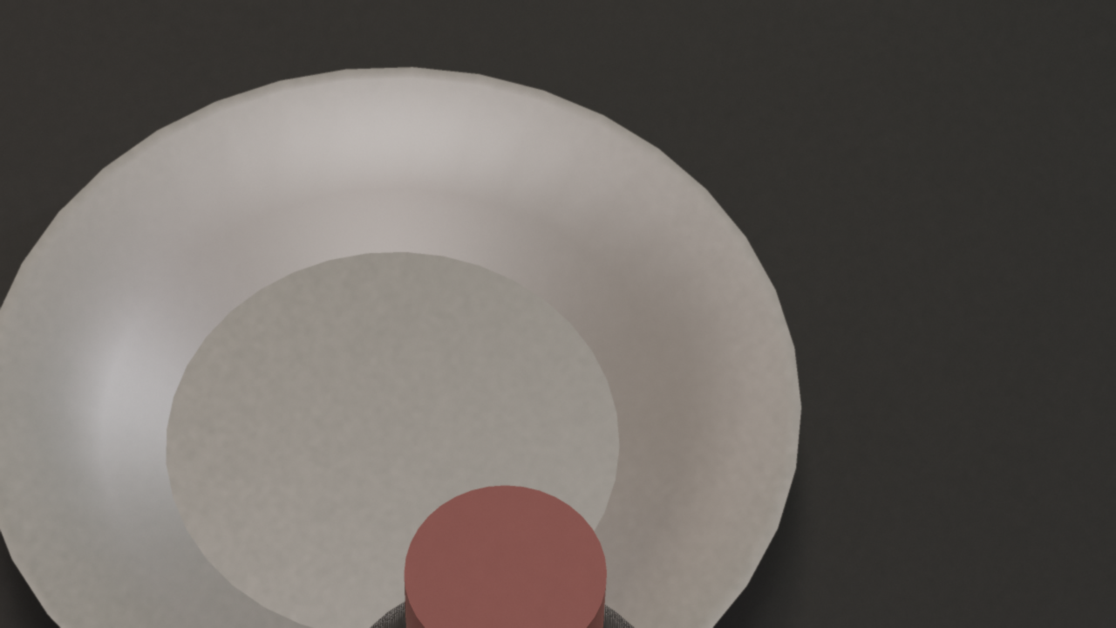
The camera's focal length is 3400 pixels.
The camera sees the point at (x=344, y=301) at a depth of 733 millimetres.
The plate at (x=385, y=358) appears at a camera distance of 725 millimetres.
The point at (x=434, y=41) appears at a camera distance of 778 millimetres.
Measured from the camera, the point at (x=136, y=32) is 777 millimetres away.
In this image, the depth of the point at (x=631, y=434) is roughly 715 millimetres.
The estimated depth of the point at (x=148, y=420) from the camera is 713 millimetres.
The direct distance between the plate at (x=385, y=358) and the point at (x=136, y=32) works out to 108 millimetres.
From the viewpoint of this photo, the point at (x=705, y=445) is 705 millimetres away.
